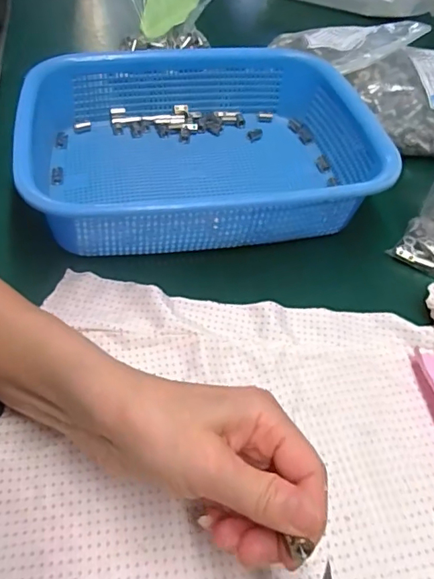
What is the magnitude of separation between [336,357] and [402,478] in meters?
0.074

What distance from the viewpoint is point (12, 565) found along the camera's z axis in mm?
272

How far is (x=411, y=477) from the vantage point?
0.322 meters

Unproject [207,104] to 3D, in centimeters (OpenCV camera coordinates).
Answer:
(-1.0, -19.0, 48.4)

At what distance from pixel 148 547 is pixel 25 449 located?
8.3 centimetres

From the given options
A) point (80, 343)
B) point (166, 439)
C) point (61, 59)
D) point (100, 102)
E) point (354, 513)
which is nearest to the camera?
point (166, 439)

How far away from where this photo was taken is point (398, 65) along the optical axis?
520 millimetres

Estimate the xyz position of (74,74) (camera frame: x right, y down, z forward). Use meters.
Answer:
(-0.131, -0.198, 0.421)

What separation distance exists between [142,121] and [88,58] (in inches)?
3.16

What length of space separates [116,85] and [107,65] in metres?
0.023

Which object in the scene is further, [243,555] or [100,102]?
[100,102]

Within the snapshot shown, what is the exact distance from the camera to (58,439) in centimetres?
30.3

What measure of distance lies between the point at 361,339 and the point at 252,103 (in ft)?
0.854

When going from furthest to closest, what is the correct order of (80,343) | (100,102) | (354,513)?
(100,102) > (354,513) > (80,343)

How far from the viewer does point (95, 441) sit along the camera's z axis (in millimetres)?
259

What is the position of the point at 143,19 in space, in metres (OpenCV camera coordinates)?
(-0.087, -0.320, 0.536)

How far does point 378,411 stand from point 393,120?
28.3 centimetres

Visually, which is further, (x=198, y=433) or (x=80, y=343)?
(x=80, y=343)

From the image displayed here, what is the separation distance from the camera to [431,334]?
367 millimetres

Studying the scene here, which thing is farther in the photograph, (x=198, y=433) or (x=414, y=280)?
(x=414, y=280)

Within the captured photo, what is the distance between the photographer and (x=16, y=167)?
31.7 cm

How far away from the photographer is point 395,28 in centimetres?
51.2

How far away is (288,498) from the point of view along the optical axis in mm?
236
